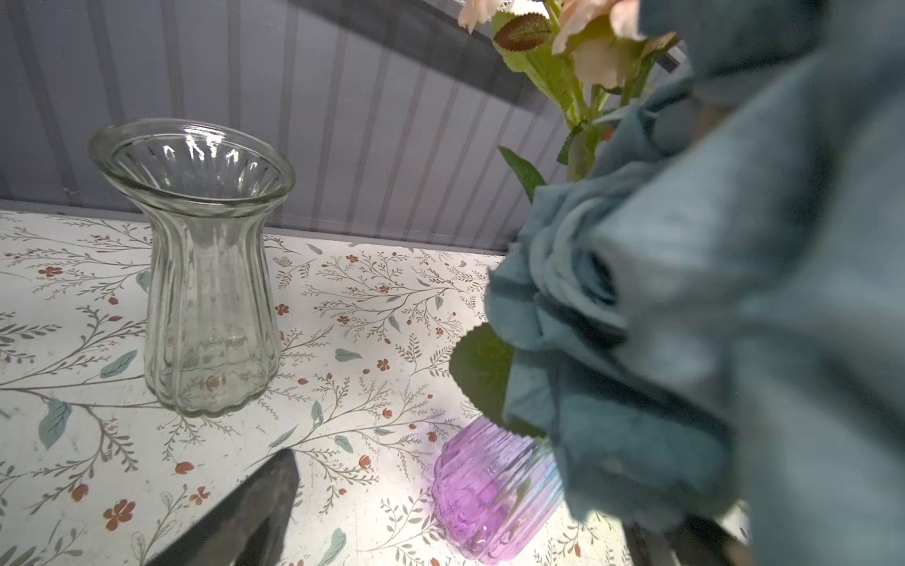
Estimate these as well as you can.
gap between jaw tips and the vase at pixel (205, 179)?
Something like 252 mm.
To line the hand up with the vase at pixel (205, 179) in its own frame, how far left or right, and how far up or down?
Move 175 mm to the left and 48 mm up.
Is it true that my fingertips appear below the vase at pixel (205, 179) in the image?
Yes.
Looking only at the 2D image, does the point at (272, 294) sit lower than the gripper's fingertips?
No.
